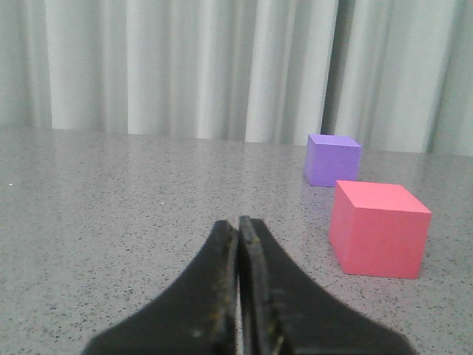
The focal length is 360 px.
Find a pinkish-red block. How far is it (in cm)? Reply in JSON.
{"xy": [380, 222], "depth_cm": 28.3}
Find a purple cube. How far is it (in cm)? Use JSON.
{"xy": [332, 155], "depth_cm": 47.6}
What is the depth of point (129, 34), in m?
0.652
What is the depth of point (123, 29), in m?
0.675
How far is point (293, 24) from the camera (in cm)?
68.0
